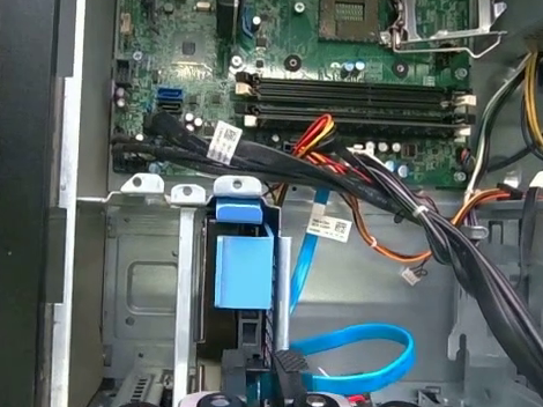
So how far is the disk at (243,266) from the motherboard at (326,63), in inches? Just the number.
7.8
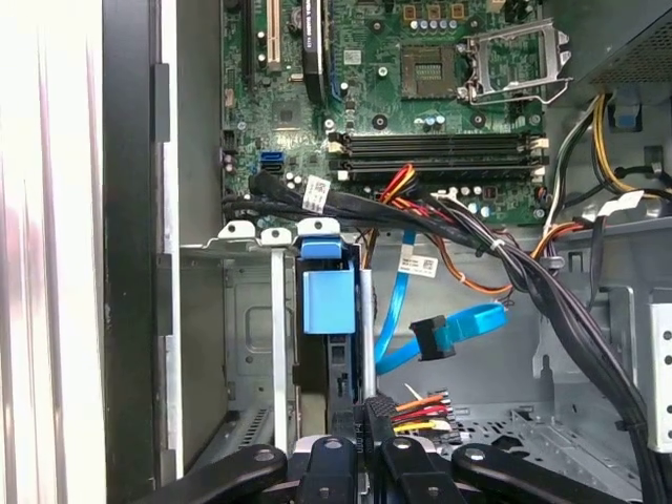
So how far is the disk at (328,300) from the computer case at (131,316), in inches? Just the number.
3.0
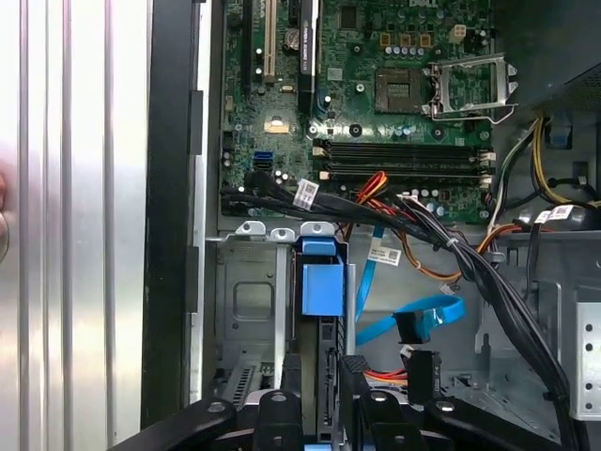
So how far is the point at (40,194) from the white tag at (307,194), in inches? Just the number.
10.3
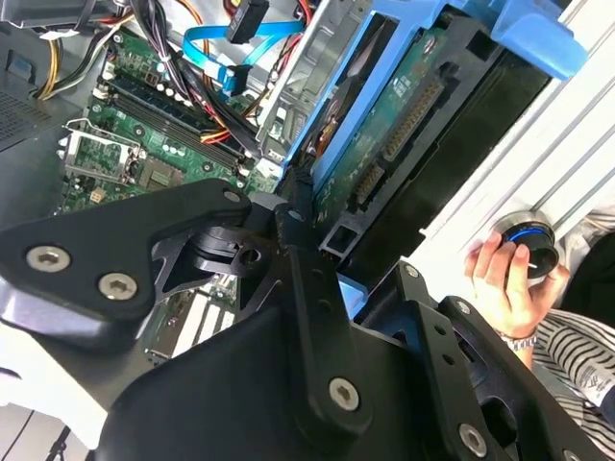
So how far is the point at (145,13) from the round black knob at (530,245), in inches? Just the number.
16.5
